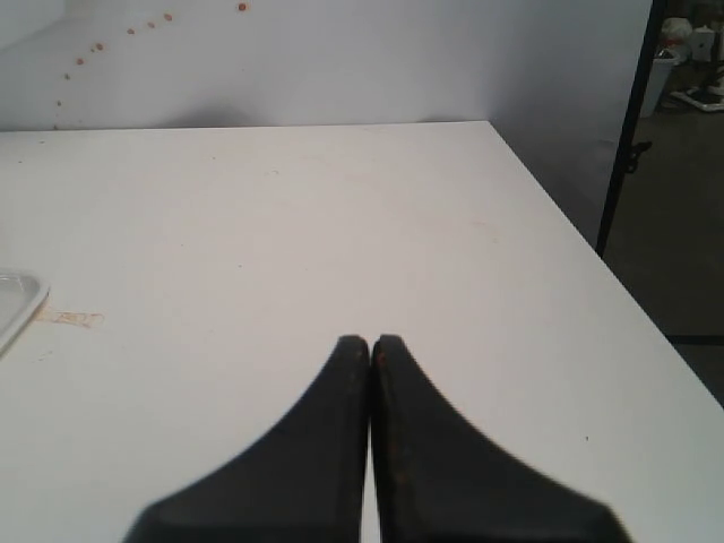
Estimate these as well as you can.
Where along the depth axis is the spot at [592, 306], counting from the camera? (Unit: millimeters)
Depth: 423 millimeters.
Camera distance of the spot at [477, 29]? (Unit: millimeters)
Approximately 651 millimeters.
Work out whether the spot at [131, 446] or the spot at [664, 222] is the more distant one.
The spot at [664, 222] is deeper.
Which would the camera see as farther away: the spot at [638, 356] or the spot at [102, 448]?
The spot at [638, 356] lies farther out.
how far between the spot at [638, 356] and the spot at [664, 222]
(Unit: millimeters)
Looks like 1641 millimeters.
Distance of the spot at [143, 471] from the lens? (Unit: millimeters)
297 millimeters.
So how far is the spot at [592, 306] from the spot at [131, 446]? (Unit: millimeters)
About 328 millimeters apart.
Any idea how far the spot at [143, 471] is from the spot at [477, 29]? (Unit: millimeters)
Close to 571 millimeters.
